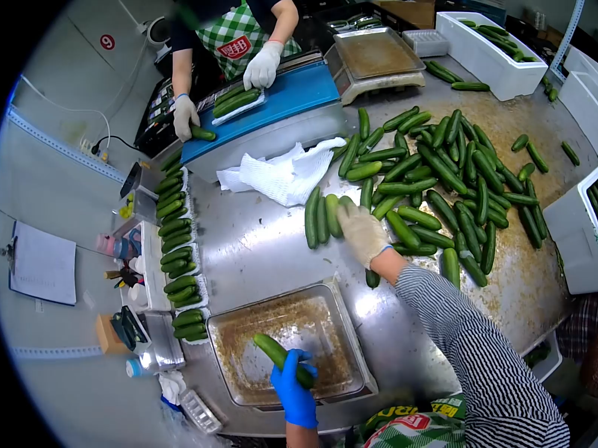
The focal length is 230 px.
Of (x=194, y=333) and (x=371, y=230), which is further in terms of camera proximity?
(x=194, y=333)

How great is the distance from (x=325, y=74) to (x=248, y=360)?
0.74 metres

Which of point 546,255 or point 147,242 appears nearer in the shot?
point 546,255

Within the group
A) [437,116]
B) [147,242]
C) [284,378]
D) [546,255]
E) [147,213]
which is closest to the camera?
[284,378]

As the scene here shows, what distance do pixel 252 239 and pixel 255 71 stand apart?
1.544 feet

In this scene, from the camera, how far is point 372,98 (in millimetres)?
668

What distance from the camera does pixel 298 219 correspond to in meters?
0.63

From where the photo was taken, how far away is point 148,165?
0.98 m

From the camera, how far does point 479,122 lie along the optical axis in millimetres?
522

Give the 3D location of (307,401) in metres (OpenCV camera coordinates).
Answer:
(0.001, 0.289, 0.291)

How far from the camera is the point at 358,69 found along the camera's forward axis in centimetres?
59.3

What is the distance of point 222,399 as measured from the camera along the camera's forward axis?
1.822 ft

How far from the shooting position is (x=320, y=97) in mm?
505

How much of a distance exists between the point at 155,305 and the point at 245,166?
54.0cm

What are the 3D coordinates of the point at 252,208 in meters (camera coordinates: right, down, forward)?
(-0.142, -0.048, 0.687)

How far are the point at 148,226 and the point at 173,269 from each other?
9.15 inches

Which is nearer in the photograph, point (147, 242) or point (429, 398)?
point (429, 398)

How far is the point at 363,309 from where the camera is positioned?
501mm

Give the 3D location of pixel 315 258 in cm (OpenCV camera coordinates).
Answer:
(4.1, 8.8, 57.9)

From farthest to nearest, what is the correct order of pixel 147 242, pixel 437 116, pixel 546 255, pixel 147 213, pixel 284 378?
pixel 147 213 → pixel 147 242 → pixel 437 116 → pixel 546 255 → pixel 284 378

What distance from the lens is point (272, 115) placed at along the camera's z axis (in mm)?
540

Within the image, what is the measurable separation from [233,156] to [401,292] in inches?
22.50

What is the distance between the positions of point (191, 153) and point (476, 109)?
942mm
